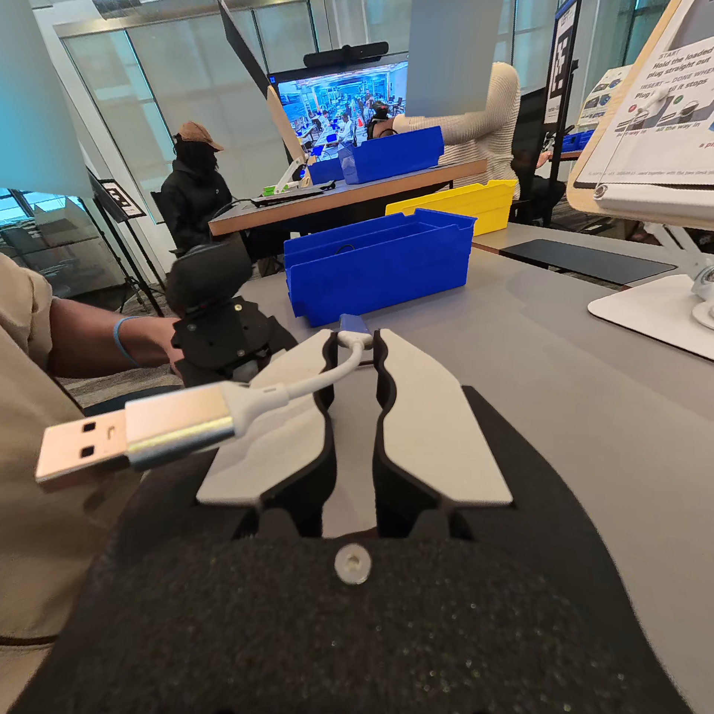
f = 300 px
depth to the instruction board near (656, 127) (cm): 27
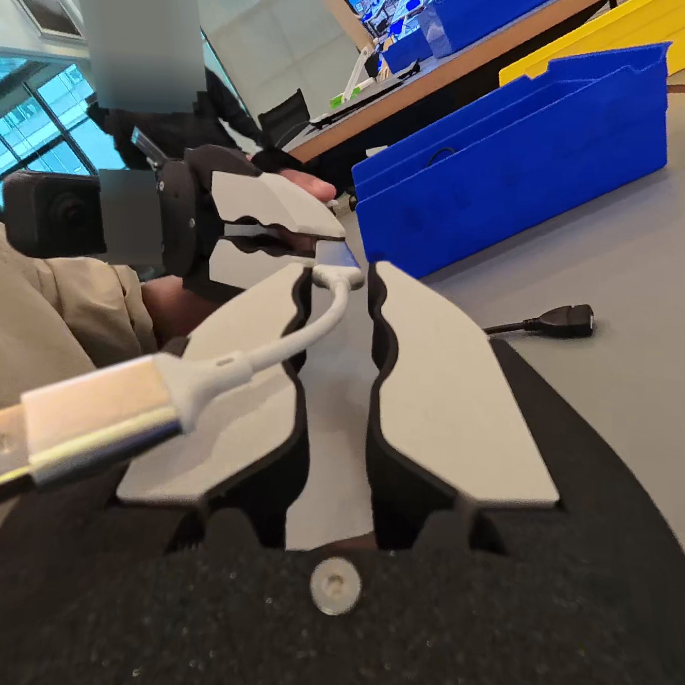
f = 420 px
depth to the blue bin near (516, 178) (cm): 36
